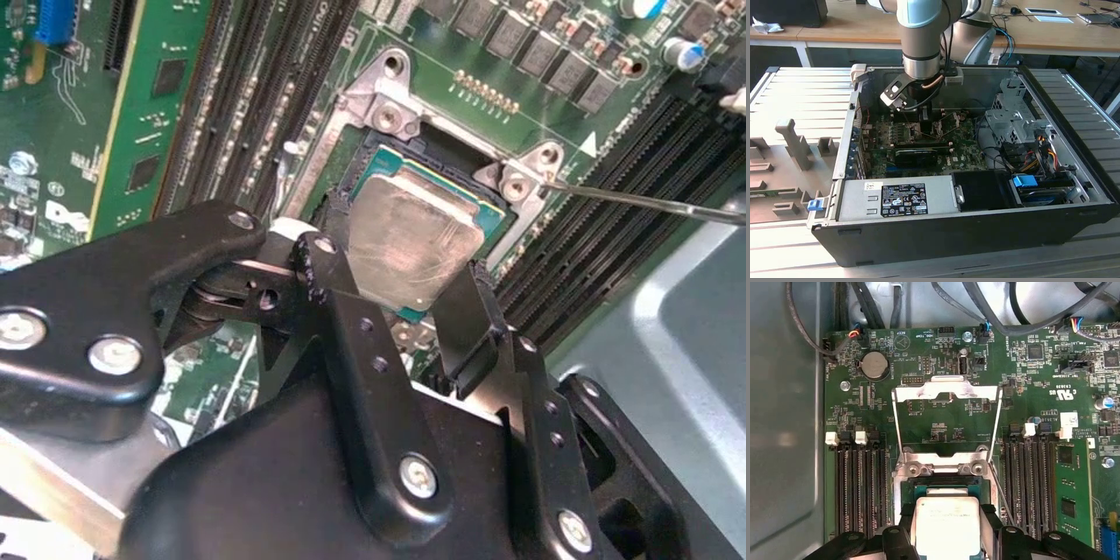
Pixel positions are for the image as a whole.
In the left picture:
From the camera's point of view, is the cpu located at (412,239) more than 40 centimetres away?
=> nope
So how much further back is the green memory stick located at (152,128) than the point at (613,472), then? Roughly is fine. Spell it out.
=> three centimetres
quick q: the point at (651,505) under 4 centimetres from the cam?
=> nope
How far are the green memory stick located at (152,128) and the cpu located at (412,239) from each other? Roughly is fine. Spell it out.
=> eight centimetres
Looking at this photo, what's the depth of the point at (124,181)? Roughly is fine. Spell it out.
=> thirteen centimetres
